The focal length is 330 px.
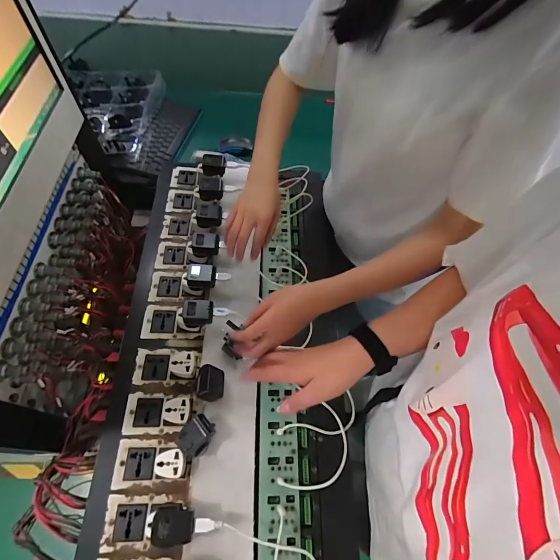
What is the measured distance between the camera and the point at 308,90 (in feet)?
1.945

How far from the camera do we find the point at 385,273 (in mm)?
444

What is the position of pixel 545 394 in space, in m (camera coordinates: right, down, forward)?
(0.163, 0.070, 0.201)

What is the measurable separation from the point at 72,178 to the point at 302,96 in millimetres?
484

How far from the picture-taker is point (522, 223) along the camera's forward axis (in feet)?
0.918

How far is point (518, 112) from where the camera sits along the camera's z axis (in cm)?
32.4

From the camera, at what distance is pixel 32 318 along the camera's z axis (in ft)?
1.744

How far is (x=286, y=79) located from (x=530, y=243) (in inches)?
18.64

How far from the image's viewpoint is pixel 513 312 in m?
0.239

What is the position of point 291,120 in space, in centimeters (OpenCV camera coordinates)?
(2.3, -30.8, 63.1)

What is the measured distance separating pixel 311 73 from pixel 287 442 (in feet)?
1.967

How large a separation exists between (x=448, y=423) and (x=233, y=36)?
144.1 centimetres

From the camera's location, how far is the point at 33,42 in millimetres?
476

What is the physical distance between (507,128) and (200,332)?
0.514m

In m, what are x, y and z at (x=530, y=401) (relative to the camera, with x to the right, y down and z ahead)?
(0.158, 0.077, 0.207)

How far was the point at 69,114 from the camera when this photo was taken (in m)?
0.601

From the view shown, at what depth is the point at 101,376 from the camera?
0.608 metres

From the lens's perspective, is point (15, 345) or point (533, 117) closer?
point (533, 117)

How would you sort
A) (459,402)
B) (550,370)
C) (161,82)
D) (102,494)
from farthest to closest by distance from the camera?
(161,82)
(102,494)
(459,402)
(550,370)

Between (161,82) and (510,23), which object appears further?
(161,82)

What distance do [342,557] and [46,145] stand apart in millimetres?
857

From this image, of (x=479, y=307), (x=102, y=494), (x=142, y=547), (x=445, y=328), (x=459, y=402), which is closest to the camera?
(x=459, y=402)
